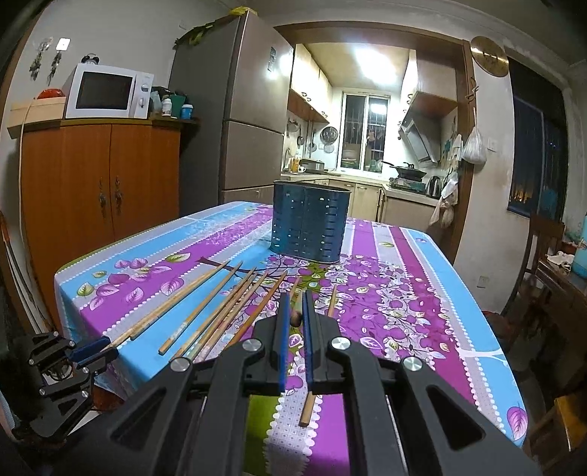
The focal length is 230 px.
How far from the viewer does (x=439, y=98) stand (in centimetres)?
133.2

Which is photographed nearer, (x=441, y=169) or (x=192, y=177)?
(x=192, y=177)

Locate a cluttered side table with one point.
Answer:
(557, 270)

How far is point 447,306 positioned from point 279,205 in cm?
35.9

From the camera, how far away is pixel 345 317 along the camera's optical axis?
282 millimetres

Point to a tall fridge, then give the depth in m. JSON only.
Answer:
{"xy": [230, 120], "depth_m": 0.972}

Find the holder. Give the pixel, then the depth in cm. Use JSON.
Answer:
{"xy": [309, 225], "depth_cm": 42.7}

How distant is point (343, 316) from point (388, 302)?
0.087 meters

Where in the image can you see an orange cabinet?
[99,184]

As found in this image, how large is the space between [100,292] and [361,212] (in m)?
3.260

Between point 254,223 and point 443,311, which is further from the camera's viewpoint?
point 254,223

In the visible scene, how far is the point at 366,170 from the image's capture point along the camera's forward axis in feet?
11.698

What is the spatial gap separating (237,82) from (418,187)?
1910 millimetres

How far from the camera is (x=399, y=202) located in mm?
1648

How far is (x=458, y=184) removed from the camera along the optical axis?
4.225ft

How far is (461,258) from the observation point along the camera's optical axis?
1.313 metres

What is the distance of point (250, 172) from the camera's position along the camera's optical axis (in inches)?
47.85

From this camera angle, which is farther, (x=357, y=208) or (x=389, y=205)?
(x=357, y=208)

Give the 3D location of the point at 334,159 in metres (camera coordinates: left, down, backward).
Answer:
(-0.655, -1.274, -3.562)

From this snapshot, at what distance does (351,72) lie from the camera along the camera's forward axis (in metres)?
2.507

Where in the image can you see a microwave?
[109,93]

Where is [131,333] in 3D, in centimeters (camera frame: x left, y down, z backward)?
(18.7, 10.8, -20.1)
